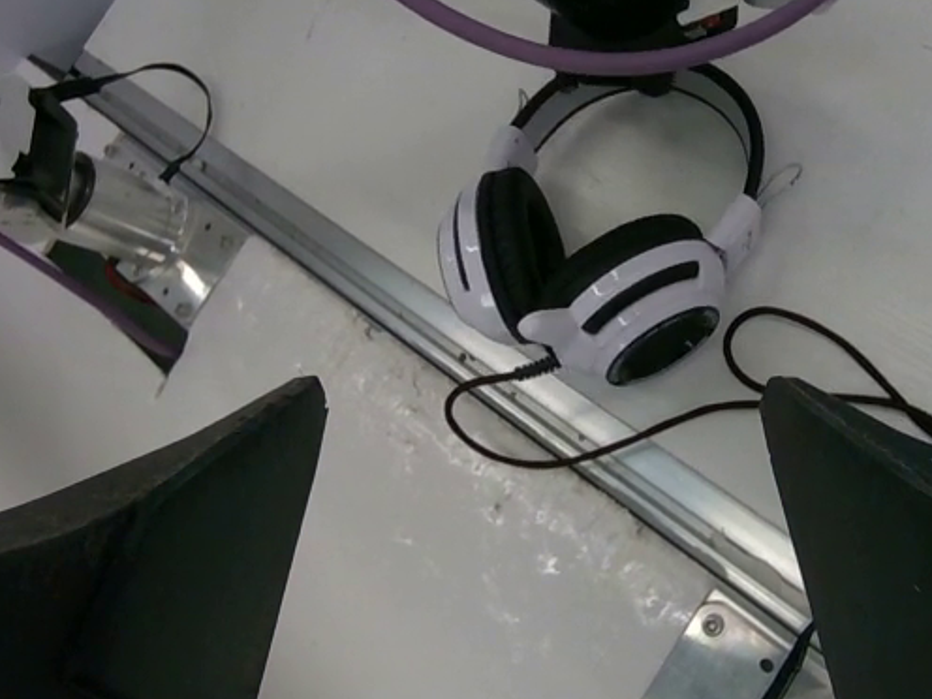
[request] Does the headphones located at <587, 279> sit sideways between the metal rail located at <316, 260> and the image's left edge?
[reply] no
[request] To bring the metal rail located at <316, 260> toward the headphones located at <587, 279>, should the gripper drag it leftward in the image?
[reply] no
